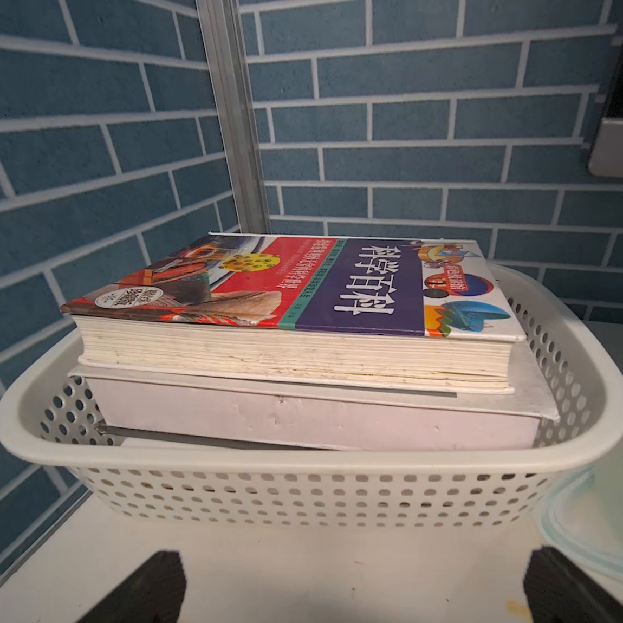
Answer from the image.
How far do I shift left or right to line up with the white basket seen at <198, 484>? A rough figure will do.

Compared with the fingertips, the white basket sits off to the side by 0.09 metres to the left.

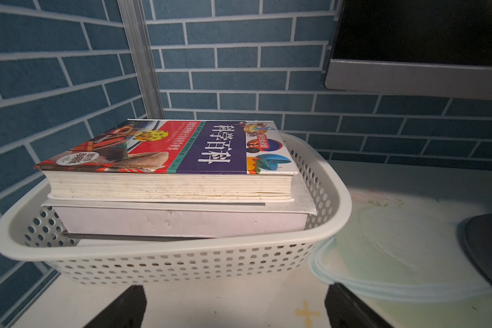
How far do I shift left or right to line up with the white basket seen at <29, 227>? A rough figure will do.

Compared with the fingertips, the white basket sits off to the side by 0.21 metres to the left.

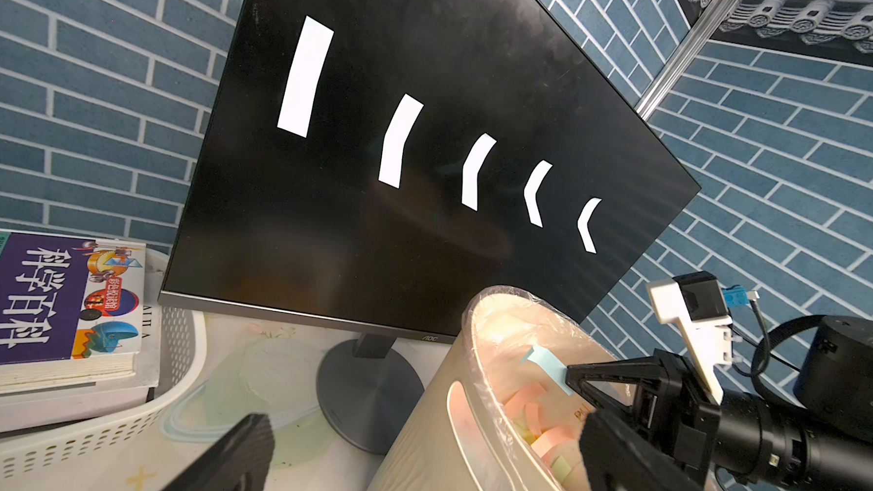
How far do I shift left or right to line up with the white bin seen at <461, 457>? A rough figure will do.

Compared with the fingertips, the white bin seen at <461, 457> sits off to the side by 0.03 metres to the right.

